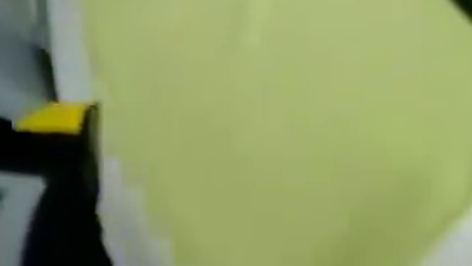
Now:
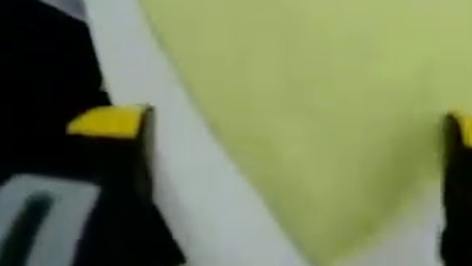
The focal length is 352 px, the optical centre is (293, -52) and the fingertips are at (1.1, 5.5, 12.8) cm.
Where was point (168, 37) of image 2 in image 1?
[133, 176]
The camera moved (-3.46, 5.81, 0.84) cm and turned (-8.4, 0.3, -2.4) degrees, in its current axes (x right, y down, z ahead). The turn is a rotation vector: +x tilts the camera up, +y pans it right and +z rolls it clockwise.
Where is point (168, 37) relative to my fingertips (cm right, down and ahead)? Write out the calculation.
Same point in image 1: (133, 176)
Lens distortion: too large to triangulate
Depth ≈ 15.6 cm
Right of the camera ≈ -5.9 cm
Down from the camera ≈ 4.2 cm
Offset = (right, down, depth) − fingertips = (-5.9, 4.2, 15.6) − (1.1, 5.5, 12.8) = (-7.0, -1.3, 2.8) cm
Between the fingers? no
